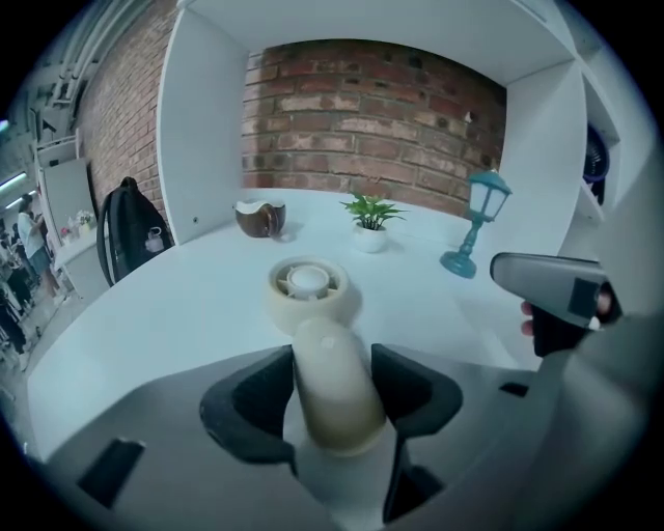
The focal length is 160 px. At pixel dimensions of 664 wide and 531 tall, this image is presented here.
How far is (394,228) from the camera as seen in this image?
39.3 centimetres

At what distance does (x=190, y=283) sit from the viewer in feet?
0.566

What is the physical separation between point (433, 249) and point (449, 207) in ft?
0.721

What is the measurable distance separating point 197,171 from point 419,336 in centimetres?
47.5

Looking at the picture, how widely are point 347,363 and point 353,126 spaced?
1.695 ft

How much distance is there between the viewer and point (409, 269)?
0.814 feet

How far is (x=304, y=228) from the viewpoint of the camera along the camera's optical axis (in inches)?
13.88

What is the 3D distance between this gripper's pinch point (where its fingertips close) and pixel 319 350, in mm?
29

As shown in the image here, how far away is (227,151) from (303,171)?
0.218m

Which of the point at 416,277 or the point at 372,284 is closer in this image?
the point at 372,284

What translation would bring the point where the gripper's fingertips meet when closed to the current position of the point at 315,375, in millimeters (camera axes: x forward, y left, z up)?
(-35, 17, -6)

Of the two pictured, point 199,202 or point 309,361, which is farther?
point 199,202

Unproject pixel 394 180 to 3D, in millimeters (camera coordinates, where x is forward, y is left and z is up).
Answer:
(407, -181, 249)

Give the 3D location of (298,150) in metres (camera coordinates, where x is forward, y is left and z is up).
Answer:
(0.397, 0.101, 0.341)

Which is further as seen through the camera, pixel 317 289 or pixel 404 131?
pixel 404 131

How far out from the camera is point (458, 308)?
178 millimetres

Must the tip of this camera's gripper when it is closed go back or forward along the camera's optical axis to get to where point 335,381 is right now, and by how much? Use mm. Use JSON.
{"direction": "back", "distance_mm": 38}

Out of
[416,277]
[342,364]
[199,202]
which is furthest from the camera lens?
[199,202]

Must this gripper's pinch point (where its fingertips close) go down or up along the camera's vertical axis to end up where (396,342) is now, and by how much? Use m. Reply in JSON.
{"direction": "down", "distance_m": 0.022}

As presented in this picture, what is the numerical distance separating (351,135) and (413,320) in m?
0.471

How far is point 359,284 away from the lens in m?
0.206

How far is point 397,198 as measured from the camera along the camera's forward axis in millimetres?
432

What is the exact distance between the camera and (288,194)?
39.3cm

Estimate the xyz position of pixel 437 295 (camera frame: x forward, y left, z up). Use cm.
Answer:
(19.9, -15.0, -4.2)

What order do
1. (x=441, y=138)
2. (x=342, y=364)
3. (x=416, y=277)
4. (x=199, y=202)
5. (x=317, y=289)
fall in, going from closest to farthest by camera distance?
(x=342, y=364)
(x=317, y=289)
(x=416, y=277)
(x=199, y=202)
(x=441, y=138)

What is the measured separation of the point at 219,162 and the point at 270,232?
0.818 feet

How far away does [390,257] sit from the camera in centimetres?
27.4
